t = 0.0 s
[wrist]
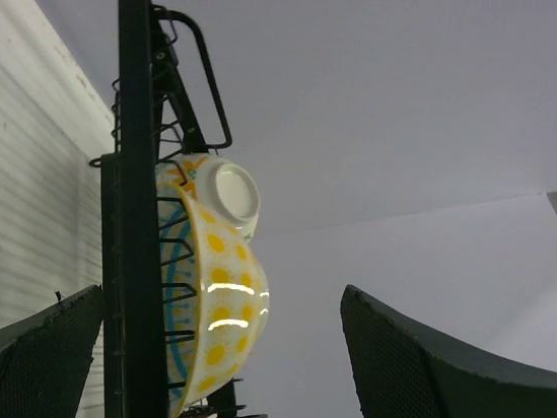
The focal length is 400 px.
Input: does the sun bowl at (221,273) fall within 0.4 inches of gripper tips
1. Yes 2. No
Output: 2
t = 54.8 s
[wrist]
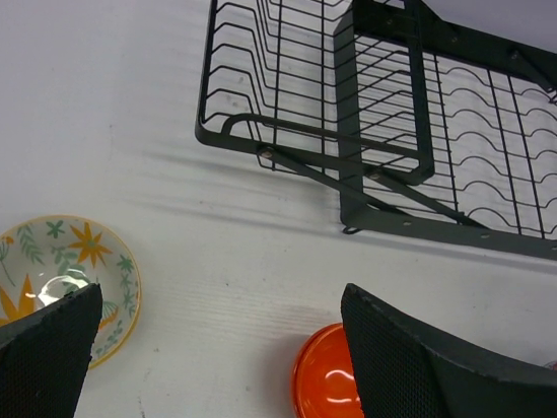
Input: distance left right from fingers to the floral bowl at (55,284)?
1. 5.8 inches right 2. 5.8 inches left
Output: 2
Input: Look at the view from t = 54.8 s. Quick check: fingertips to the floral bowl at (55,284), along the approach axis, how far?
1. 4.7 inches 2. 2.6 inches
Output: 1
